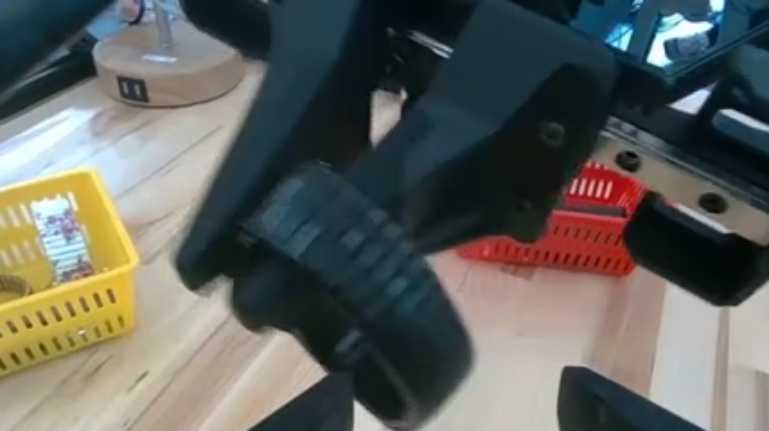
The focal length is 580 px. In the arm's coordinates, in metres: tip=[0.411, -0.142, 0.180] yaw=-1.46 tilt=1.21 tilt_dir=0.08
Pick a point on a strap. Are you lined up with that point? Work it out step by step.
Strap: pixel (396, 349)
Going straight down, the gripper lands at: (463, 392)
Offset right in the image ≈ -0.014 m
Offset up in the image ≈ 0.000 m
Image right, in the arm's axes = (cos(yaw), sin(yaw)) = (cos(-1.46), sin(-1.46)) = (0.111, -0.994)
Image up, in the arm's axes = (-sin(yaw), cos(yaw)) = (0.994, 0.111)
Move = offset right × image right + offset up × image up = -0.014 × (0.111, -0.994) + 0.000 × (0.994, 0.111) = (-0.002, 0.014) m
Target = tip + move = (0.411, -0.142) + (-0.002, 0.014) = (0.409, -0.128) m
Length of the move = √((-0.002)² + 0.014²) = 0.014 m
Lined up (within 0.02 m)? 0.014 < 0.02, so yes
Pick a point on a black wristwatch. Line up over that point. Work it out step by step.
Black wristwatch: pixel (371, 304)
Going straight down, the gripper lands at: (463, 392)
Offset right in the image ≈ -0.019 m
Offset up in the image ≈ 0.002 m
Image right, in the arm's axes = (cos(yaw), sin(yaw)) = (cos(-1.46), sin(-1.46)) = (0.111, -0.994)
Image up, in the arm's axes = (-sin(yaw), cos(yaw)) = (0.994, 0.111)
Move = offset right × image right + offset up × image up = -0.019 × (0.111, -0.994) + 0.002 × (0.994, 0.111) = (0.000, 0.019) m
Target = tip + move = (0.411, -0.142) + (0.000, 0.019) = (0.411, -0.123) m
Length of the move = √(0.000² + 0.019²) = 0.019 m
Lined up before moving (within 0.02 m)? 0.019 < 0.02, so yes
